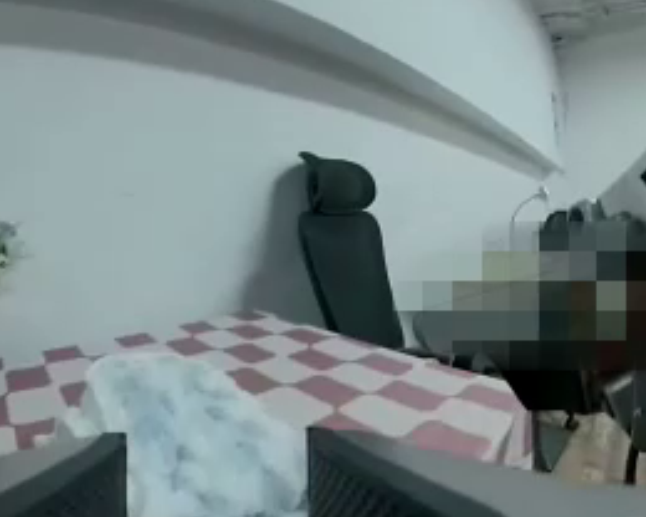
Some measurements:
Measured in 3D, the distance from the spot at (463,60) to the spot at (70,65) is 1.628 meters.
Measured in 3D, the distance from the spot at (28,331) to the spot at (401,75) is 1.384 meters.
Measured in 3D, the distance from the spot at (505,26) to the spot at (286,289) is 2.478 meters.
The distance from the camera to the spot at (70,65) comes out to 0.561 meters.
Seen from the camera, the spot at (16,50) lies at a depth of 0.474 meters.
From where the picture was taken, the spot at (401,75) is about 1.308 meters away.
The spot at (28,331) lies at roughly 0.540 meters from the camera.
